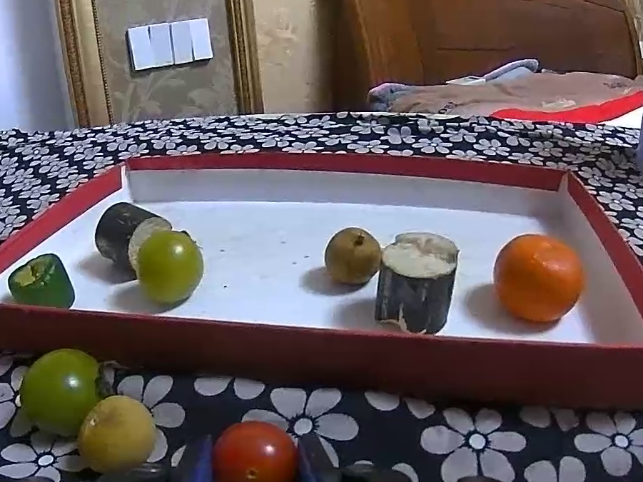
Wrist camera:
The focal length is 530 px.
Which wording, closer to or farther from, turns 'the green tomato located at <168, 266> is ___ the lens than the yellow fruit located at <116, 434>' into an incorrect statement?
closer to
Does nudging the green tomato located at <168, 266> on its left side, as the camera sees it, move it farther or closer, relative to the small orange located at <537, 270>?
closer
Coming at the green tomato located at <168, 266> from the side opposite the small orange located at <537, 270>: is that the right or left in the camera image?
left
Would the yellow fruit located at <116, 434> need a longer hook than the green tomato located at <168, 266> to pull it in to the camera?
no
